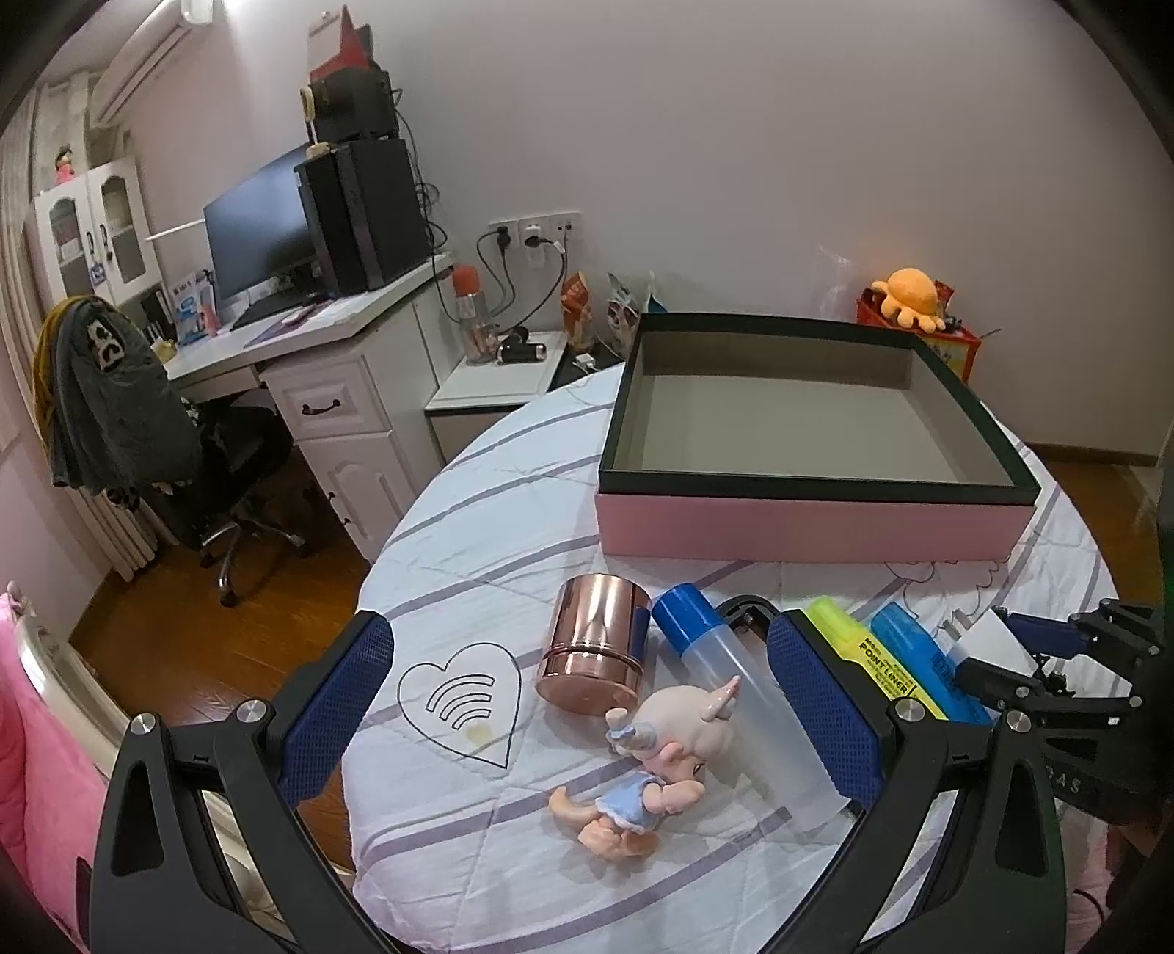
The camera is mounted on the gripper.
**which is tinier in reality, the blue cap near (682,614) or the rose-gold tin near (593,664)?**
blue cap

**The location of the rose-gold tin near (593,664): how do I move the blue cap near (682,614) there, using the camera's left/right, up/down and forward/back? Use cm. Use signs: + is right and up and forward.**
(-3.9, -1.5, -1.8)

